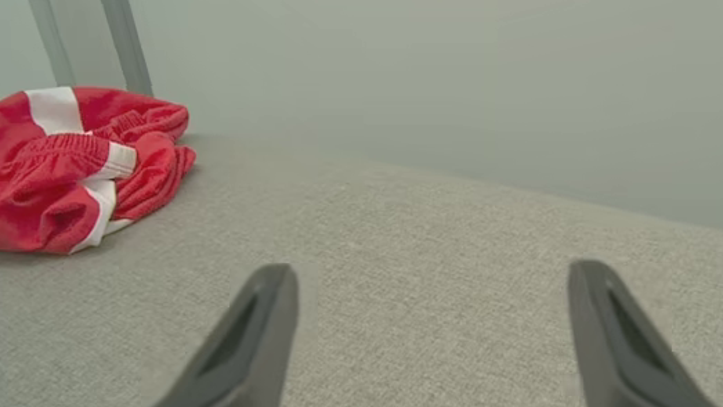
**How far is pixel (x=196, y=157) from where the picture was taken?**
approximately 55.1 centimeters

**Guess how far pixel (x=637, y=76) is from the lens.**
approximately 66.4 centimeters

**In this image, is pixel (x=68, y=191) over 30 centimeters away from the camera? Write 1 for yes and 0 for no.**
1

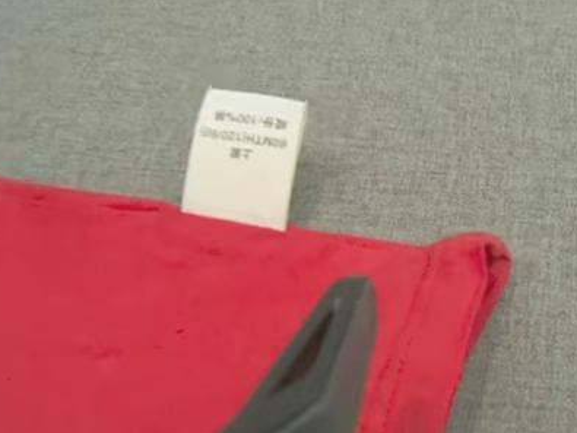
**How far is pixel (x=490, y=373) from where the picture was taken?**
approximately 15.9 centimeters

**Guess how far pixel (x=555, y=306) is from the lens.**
approximately 16.4 centimeters

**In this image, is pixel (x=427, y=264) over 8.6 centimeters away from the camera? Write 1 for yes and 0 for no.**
1

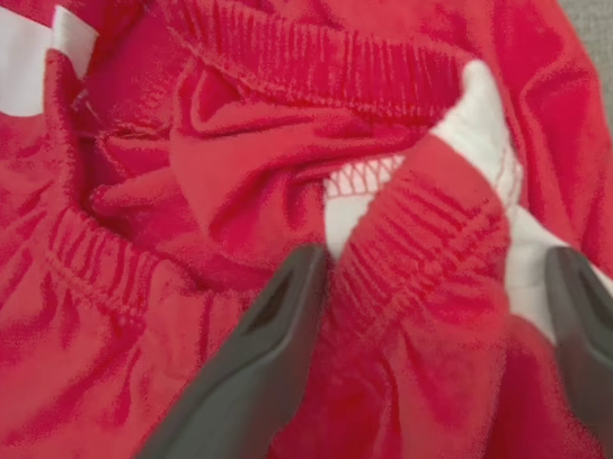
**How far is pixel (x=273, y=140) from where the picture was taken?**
approximately 12.0 centimeters

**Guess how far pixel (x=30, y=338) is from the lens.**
approximately 13.5 centimeters

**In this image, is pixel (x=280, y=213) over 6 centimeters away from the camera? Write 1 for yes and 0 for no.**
1

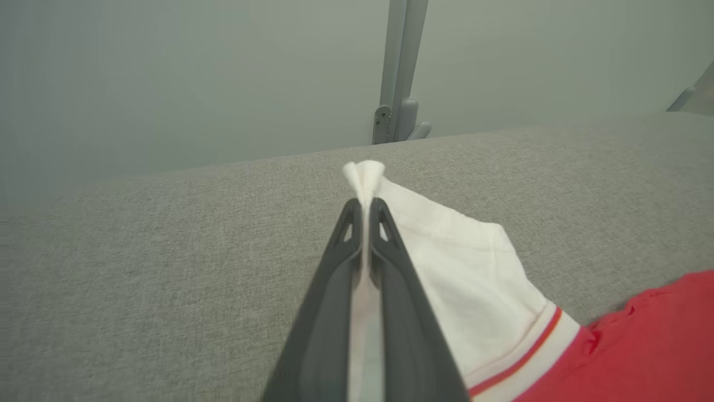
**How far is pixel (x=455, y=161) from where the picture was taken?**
approximately 24.8 centimeters

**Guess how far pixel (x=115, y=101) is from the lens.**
approximately 41.7 centimeters

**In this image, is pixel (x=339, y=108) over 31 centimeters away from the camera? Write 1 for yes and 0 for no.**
1

